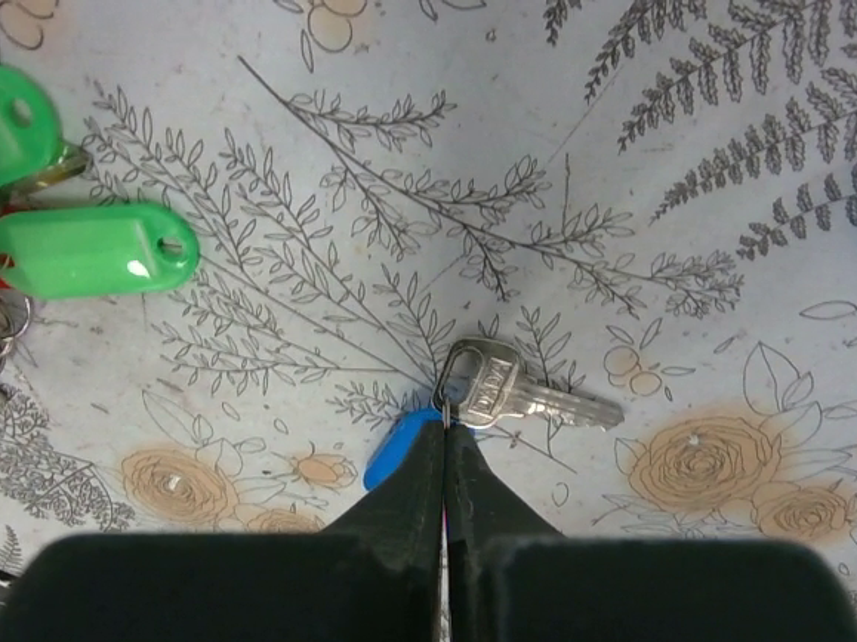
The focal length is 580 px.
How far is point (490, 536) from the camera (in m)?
0.08
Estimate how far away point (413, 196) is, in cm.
12.9
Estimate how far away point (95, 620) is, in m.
0.03
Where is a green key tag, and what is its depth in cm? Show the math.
Position in the image: (80, 252)
Edge pixels: (89, 207), (96, 295)
Span in the image = √((96 − 89)² + (295 − 207)²) = 88 px
Real span ≈ 2.2 cm
Distance from the camera = focal length × real span ÷ span in the image = 580 × 2.2 ÷ 88 = 14.5 cm
